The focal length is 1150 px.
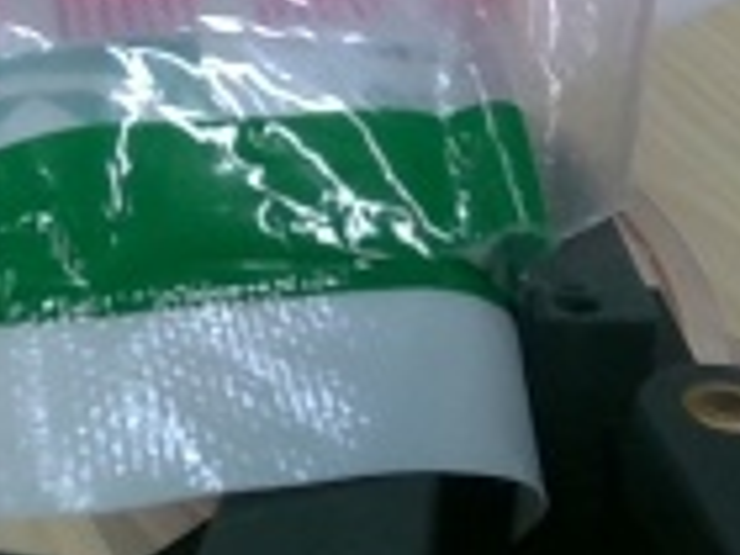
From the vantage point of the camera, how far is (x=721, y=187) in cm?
28.8

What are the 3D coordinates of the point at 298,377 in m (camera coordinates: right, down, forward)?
(-0.005, 0.006, 0.076)

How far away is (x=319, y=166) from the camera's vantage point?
82mm

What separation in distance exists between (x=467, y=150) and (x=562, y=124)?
1.3 centimetres

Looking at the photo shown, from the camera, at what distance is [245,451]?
0.240 feet

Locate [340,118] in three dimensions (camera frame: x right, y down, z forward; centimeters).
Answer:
(-0.2, -1.2, 8.3)

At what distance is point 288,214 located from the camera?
0.263 ft

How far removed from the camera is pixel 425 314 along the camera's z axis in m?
0.079

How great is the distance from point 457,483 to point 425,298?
13mm

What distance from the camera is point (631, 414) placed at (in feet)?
0.253

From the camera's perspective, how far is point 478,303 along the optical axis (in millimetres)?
82

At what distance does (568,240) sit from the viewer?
3.64 inches

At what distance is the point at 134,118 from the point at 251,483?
0.088 feet

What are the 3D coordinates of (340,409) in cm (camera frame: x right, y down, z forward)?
(-0.2, 0.8, 7.5)

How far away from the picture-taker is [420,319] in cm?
7.9

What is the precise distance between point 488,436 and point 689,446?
0.013m
